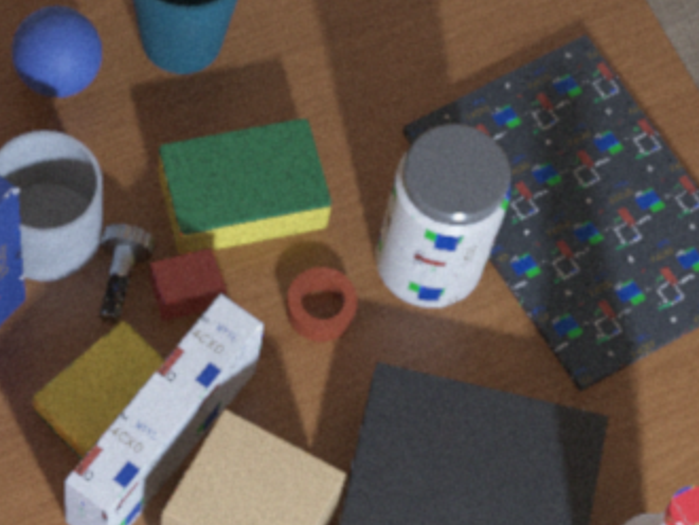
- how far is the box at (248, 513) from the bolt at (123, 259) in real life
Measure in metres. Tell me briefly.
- Roughly 0.24m.
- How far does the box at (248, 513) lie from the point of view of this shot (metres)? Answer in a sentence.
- The camera is 1.43m from the box at (248, 513).
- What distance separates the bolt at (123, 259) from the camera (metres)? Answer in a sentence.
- I'd estimate 1.57m.
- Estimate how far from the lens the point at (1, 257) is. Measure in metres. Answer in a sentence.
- That's 1.47m.
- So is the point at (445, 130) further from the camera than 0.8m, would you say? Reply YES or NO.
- YES
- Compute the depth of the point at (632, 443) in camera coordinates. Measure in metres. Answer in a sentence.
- That's 1.57m.
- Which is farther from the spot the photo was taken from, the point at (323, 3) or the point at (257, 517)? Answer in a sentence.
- That's the point at (323, 3).
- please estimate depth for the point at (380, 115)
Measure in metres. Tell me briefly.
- 1.67m, roughly.
